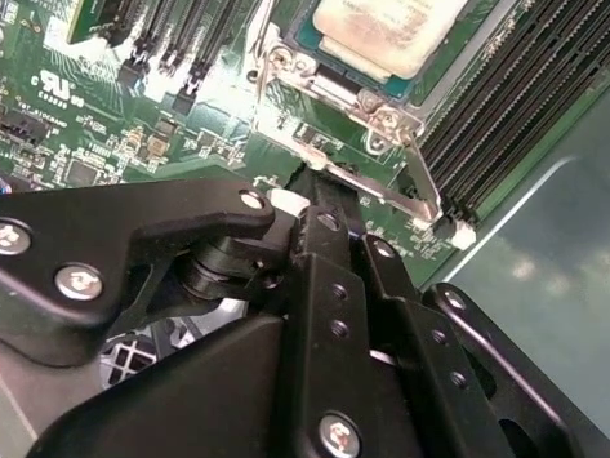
Along the camera's viewing axis, the surface at <3, 334> is 6.5 cm out.
The surface at <115, 356> lies at a distance from the surface at <227, 34> of about 15.4 cm.
The distance separating the surface at <72, 257> and the cpu cover @ <357, 94> is roughly 14.0 cm.
Of the surface at <115, 356> and the surface at <227, 34>, the lower depth value goes to the surface at <227, 34>.
Checking the cpu cover @ <357, 94> against the surface at <72, 257>, the one with less depth is the surface at <72, 257>.
The actual distance between the surface at <3, 334> and the surface at <308, 16> is close to 14.4 cm.
The surface at <539, 179> appears at a camera distance of 21.1 cm.
The distance of the surface at <539, 179> from the surface at <395, 236> is about 6.4 cm.
